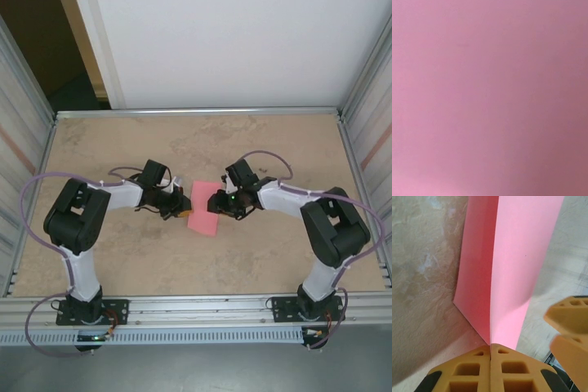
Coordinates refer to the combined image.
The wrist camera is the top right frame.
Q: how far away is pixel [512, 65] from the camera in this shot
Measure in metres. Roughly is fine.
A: Approx. 0.11m
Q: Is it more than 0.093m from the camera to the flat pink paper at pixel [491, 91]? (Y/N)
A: Y
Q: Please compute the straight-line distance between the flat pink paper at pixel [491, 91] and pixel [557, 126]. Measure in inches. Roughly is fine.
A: Approx. 1in
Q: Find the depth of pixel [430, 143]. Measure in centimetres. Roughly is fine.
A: Approx. 13cm
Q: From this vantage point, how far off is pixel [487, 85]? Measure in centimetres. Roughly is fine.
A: Approx. 12cm
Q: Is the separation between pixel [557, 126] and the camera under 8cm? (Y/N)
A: N
